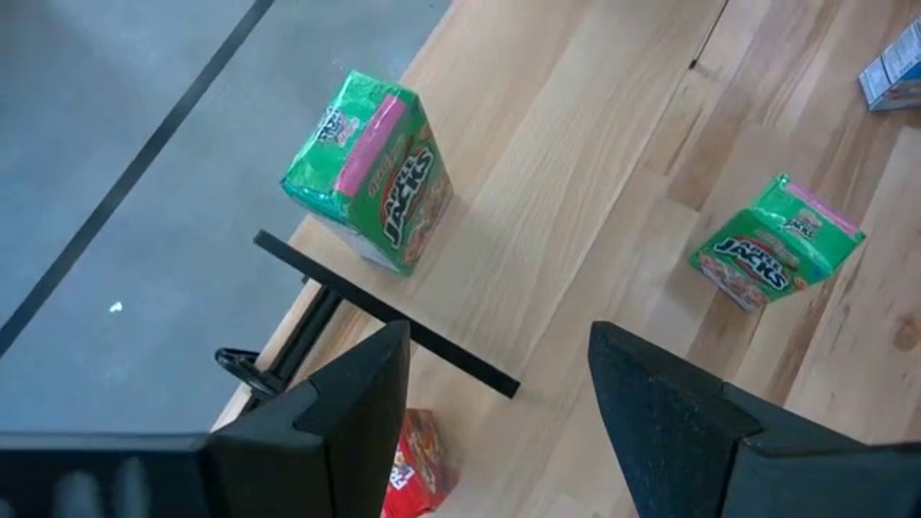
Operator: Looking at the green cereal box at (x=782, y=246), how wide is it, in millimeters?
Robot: approx. 73 mm
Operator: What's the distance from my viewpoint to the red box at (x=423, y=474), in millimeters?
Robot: approx. 330 mm
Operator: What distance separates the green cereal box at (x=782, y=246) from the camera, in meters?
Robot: approx. 0.336 m
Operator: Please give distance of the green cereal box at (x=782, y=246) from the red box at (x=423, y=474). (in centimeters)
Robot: approx. 30.6 cm
